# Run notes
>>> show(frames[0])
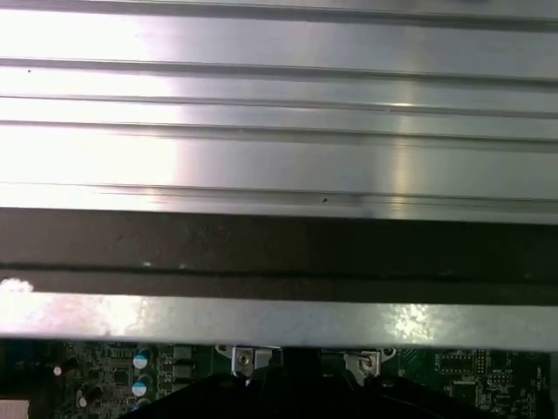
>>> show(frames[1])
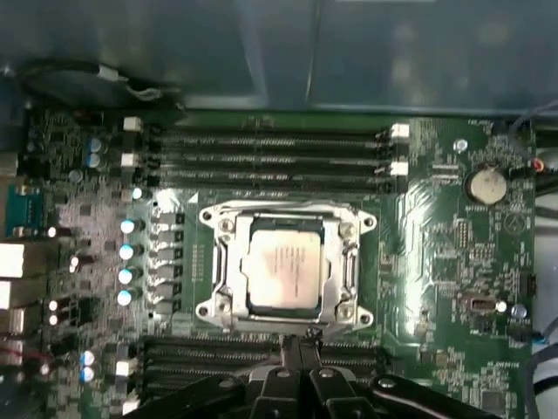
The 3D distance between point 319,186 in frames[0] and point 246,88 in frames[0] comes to 3.1 inches.
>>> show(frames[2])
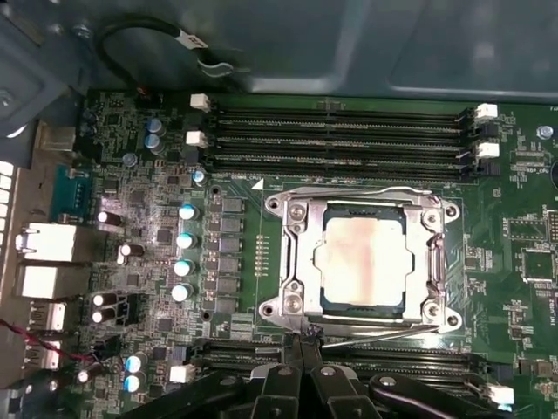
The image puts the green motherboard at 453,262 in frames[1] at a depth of 7.9 inches.
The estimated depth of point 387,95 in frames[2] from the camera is 7.7 inches.
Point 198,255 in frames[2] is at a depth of 7.3 inches.
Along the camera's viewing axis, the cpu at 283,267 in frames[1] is 7.7 inches out.
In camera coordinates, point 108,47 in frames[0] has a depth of 8.5 inches.
